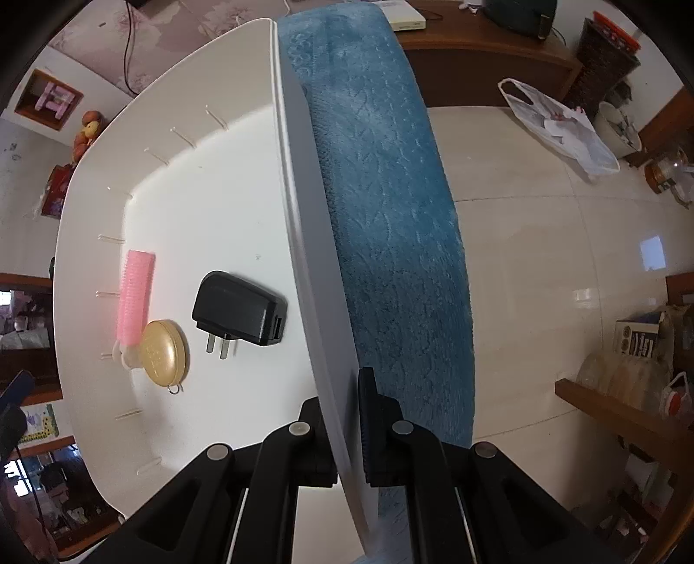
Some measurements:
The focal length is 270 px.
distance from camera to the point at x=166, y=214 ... 179 millimetres
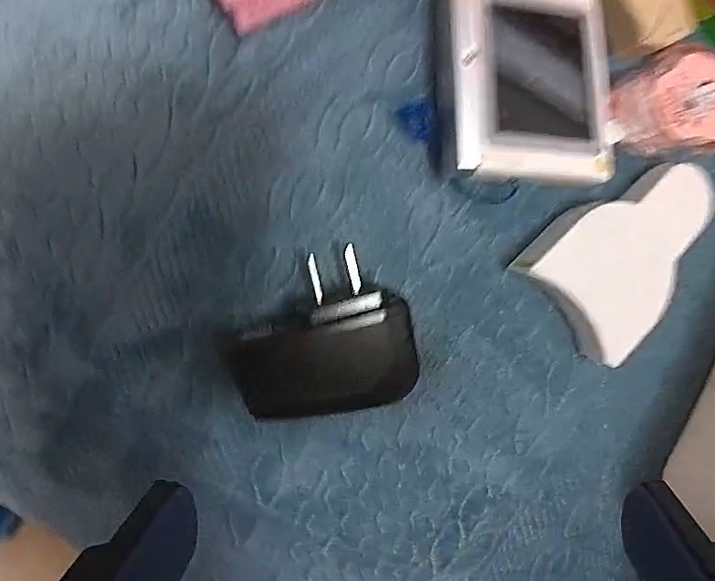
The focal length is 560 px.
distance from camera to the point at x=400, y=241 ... 186 millimetres
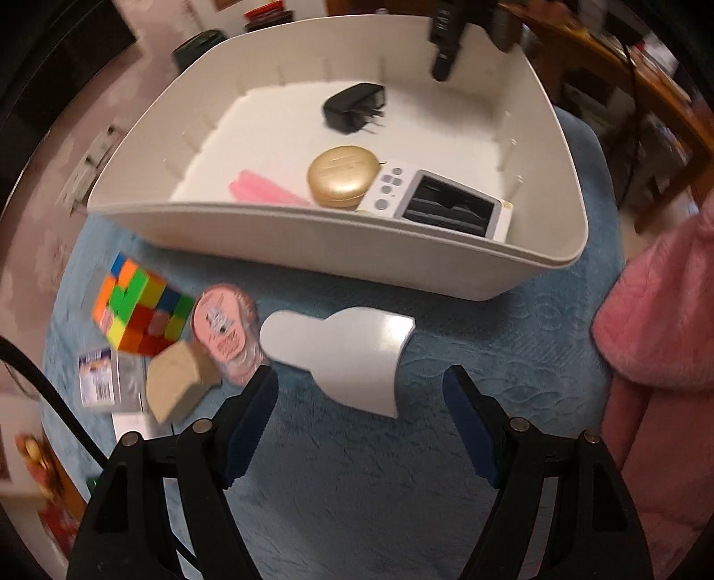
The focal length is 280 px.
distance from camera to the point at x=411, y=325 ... 146 millimetres
